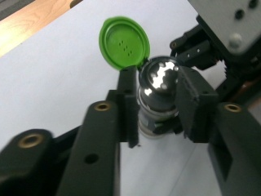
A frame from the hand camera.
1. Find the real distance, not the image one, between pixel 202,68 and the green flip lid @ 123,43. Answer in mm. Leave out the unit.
95
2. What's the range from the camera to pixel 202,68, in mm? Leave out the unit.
181
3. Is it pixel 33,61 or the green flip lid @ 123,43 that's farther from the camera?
pixel 33,61
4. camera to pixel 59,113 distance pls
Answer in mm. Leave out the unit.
233
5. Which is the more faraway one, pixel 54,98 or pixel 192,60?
pixel 54,98
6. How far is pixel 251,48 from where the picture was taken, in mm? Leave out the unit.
93
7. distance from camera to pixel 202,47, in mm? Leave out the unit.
152
